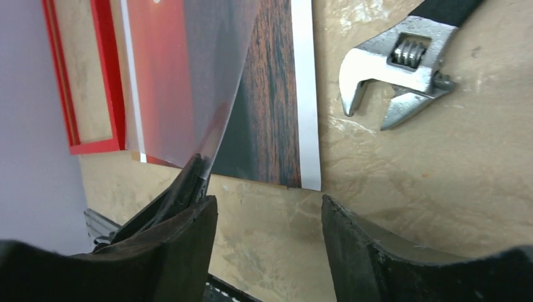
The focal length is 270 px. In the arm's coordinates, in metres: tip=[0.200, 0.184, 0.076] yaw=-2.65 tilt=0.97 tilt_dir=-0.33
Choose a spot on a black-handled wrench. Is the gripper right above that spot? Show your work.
Black-handled wrench: pixel (398, 59)
Going straight down, the gripper lands at: (328, 182)
Offset right in the picture ~ 0.046 m
Offset up in the picture ~ 0.075 m
Picture right, in the arm's axes = (cos(yaw), sin(yaw)) = (cos(-2.65), sin(-2.65)) = (-0.882, -0.472)
Picture up, in the arm's axes = (-sin(yaw), cos(yaw)) = (0.472, -0.882)
Move = offset right * picture right + offset up * picture up = 0.046 * (-0.882, -0.472) + 0.075 * (0.472, -0.882) = (-0.005, -0.088) m
New position = tip + move = (0.200, 0.184) + (-0.005, -0.088) = (0.195, 0.096) m
Length of the move = sqrt((-0.005)**2 + (-0.088)**2) = 0.088 m
Lined up (within 0.02 m)? 0.088 >= 0.02, so no
